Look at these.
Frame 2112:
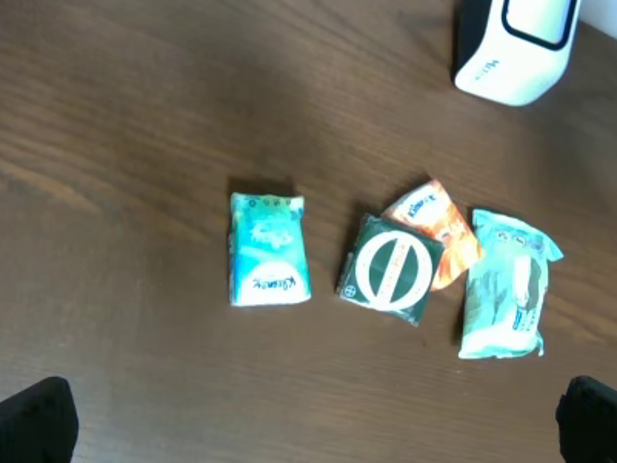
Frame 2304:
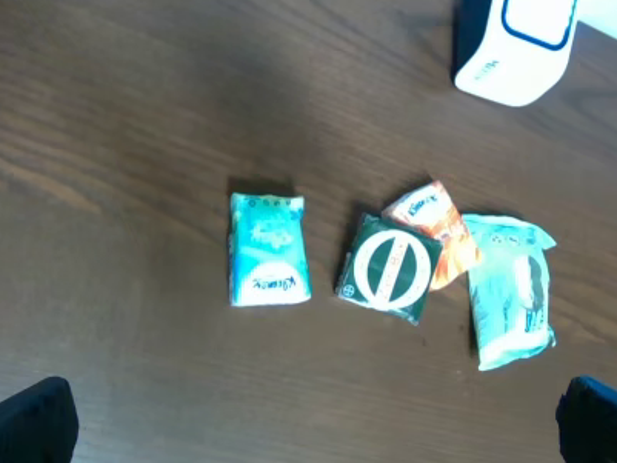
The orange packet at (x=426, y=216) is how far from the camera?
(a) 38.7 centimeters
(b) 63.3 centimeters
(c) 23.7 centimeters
a
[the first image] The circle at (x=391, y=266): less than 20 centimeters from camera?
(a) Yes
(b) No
b
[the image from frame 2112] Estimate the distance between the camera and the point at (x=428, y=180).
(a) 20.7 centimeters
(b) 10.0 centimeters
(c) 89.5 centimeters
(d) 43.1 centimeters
d
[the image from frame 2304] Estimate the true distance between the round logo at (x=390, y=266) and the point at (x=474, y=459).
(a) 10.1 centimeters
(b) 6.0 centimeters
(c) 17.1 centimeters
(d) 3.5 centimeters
c
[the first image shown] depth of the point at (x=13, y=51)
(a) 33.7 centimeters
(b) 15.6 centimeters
a
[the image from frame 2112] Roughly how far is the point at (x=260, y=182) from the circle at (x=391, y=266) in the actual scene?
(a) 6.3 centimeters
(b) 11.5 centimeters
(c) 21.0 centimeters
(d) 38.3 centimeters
b
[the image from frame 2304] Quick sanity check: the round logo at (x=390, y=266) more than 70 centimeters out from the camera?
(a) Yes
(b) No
b
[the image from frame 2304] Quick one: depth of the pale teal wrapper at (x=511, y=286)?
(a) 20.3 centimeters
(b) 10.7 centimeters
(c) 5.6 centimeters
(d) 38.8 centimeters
d
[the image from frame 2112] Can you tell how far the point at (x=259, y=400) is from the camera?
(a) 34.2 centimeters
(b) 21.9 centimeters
a
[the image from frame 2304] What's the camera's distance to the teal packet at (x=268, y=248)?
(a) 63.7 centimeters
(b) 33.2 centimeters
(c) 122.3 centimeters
b
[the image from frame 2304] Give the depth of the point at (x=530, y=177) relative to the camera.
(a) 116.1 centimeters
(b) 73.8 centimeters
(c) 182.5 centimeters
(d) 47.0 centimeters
d
